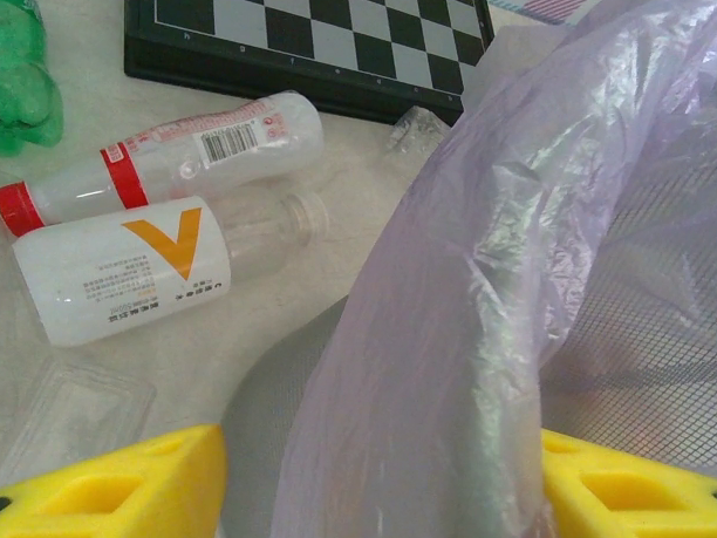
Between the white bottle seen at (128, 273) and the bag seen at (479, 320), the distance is 21.9 cm.
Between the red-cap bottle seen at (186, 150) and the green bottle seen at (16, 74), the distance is 9.6 cm.
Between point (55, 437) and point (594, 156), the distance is 30.0 cm.
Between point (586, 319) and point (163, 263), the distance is 24.1 cm.
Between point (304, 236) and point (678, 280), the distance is 21.8 cm.
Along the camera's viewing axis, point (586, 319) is 26.6 cm out.
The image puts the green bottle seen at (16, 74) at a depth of 25.5 cm.
